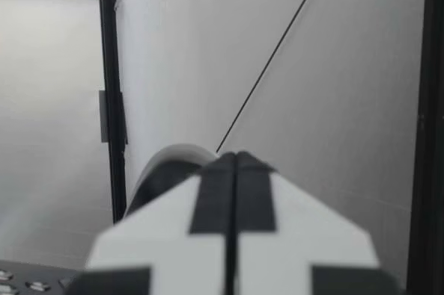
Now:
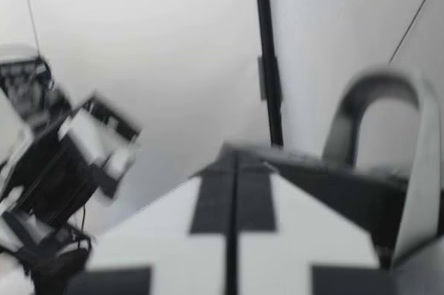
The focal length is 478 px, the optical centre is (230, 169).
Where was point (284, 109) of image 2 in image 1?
[128, 154]
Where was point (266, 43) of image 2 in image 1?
[109, 76]
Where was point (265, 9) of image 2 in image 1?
[110, 36]
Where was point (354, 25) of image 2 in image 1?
[202, 69]
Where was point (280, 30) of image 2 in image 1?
[126, 62]
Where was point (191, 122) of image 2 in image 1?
[14, 161]
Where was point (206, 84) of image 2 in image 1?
[35, 116]
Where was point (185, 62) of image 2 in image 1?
[10, 88]
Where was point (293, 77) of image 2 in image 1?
[138, 118]
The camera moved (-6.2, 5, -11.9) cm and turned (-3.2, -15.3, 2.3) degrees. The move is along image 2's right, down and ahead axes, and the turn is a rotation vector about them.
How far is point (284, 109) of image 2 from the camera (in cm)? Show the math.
Match in image 1: (128, 154)
Lens distortion: small
Without the rotation = (128, 154) rotated by (3.2, 15.3, -2.3) degrees = (256, 129)
Shift in x = 256 - 284 = -28 px
Pixels from centre = 256 - 230 = 26 px
Depth = (focal length * move right - pixels from centre * move ahead) / shift = (478 * (-6.2) - 26 * (-11.9)) / (-28) = (-2963.6 - (-309.4)) / (-28) = -2654.2 / (-28) = 94.8 cm
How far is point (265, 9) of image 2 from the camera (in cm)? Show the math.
Match in image 1: (110, 36)
Lens distortion: small
Without the rotation = (110, 36) rotated by (3.2, 15.3, -2.3) degrees = (234, 14)
Shift in x = 234 - 265 = -31 px
Pixels from centre = 234 - 230 = 4 px
Depth = (focal length * move right - pixels from centre * move ahead) / shift = (478 * (-6.2) - 4 * (-11.9)) / (-31) = (-2963.6 - (-47.6)) / (-31) = -2916 / (-31) = 94.1 cm
